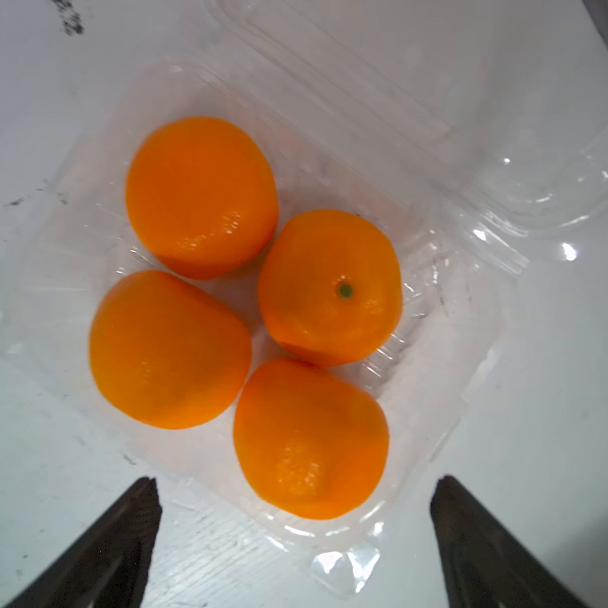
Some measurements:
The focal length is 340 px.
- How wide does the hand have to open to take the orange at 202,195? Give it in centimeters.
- 6.9 cm
